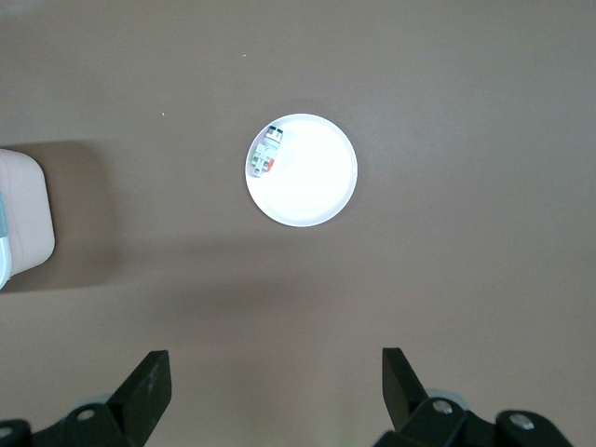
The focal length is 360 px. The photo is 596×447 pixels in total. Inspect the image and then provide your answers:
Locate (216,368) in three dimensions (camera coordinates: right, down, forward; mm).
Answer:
(-152, 261, 654)

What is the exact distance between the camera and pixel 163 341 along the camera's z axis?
651 millimetres

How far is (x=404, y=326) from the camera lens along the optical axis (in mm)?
636

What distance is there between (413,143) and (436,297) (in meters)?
0.268

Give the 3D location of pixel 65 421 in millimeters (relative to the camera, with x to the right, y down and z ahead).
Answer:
(-66, 55, 100)

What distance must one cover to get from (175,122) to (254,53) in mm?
174

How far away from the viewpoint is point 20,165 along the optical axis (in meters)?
0.561

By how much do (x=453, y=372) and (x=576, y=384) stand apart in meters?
0.219

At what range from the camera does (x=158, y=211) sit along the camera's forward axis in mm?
624

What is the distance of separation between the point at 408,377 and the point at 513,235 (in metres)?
0.589

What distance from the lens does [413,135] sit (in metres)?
0.598

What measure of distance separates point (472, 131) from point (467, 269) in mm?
233

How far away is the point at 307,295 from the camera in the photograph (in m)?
0.634

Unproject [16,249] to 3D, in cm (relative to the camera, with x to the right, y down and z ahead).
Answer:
(-41.3, 3.5, 51.9)

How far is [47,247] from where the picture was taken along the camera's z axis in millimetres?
604

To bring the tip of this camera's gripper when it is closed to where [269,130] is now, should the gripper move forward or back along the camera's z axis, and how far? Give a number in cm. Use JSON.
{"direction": "forward", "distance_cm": 41.4}

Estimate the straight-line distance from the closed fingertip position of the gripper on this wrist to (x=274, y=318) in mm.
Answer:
490

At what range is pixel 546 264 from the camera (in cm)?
61.6

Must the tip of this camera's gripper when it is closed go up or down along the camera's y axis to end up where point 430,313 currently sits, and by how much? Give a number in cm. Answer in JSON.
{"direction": "down", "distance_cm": 9.6}

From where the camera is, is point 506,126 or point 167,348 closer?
point 506,126

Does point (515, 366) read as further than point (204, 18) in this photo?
Yes

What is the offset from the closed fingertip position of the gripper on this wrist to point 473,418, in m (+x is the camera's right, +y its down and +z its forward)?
(0.062, -0.003, -0.058)

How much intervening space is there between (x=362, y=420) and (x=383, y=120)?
1.762ft

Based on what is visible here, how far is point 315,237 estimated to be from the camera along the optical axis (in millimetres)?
622
